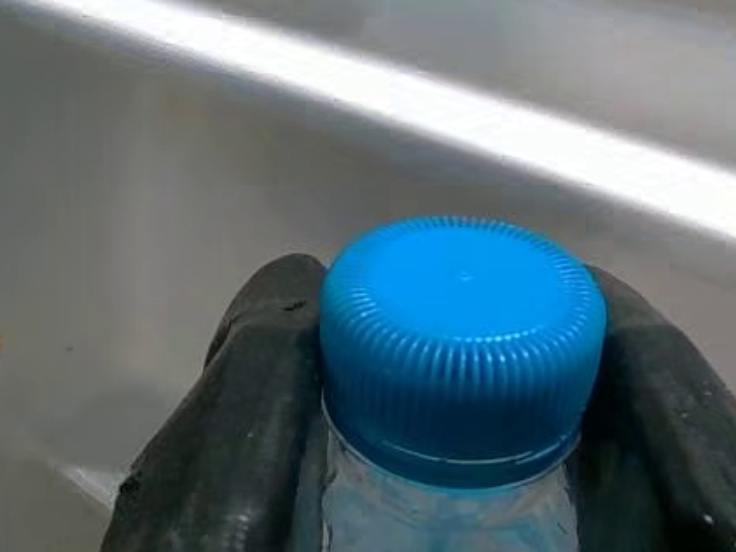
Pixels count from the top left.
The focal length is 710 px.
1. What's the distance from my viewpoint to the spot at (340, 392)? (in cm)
about 7.1 cm
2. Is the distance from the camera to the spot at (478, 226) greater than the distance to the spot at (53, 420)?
nope
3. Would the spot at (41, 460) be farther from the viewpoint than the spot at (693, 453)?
yep
